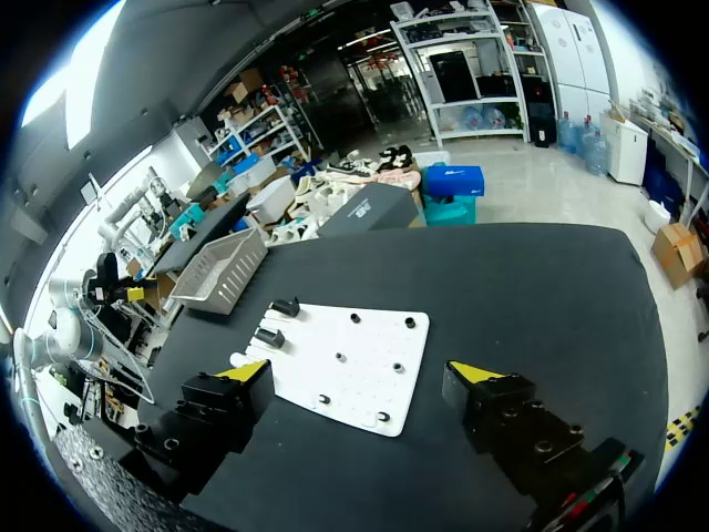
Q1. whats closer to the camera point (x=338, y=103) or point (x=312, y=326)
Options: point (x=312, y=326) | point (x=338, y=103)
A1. point (x=312, y=326)

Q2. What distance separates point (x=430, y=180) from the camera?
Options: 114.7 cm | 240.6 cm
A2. 114.7 cm

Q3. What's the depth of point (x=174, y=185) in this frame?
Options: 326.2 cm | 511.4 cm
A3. 326.2 cm

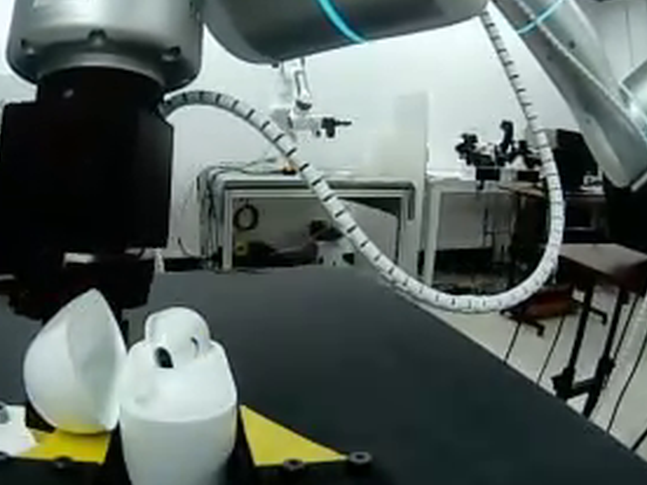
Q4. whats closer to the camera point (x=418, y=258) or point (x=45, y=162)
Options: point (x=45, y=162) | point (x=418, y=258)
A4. point (x=45, y=162)

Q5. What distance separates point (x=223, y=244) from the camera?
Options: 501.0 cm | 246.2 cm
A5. 246.2 cm

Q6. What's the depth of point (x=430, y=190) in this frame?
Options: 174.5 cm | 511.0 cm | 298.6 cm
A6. 298.6 cm

